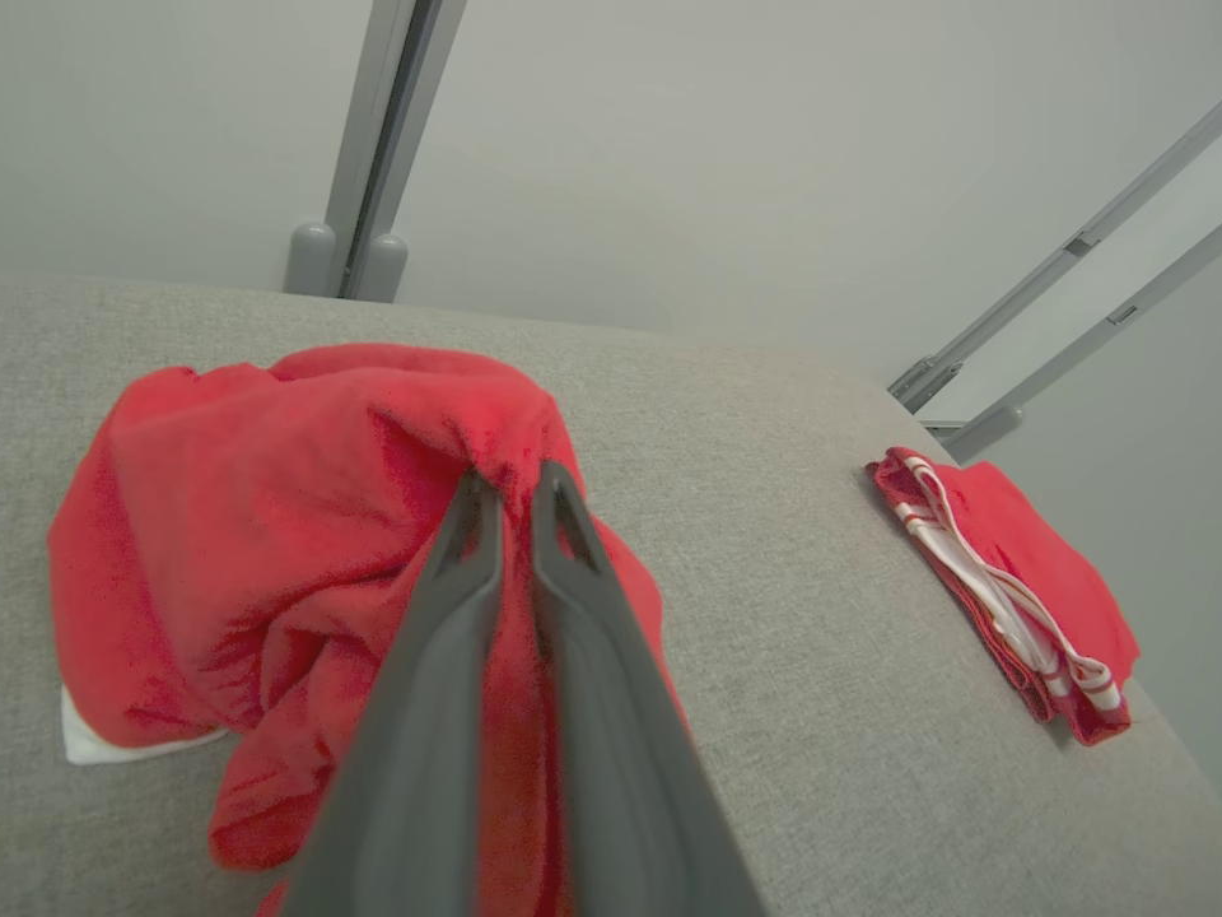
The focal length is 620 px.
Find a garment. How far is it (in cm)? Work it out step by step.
Position in the image: (1027, 587)
Opposite edges: (943, 466), (1123, 730)
Span in pixels = sqrt((1123 - 943)**2 + (730 - 466)**2) = 320 px
True span ~ 17.9 cm
Distance = focal length * true span / span in pixels = 620 * 17.9 / 320 = 34.7 cm
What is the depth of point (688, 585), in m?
0.277
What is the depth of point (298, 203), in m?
0.544
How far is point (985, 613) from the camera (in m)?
0.351
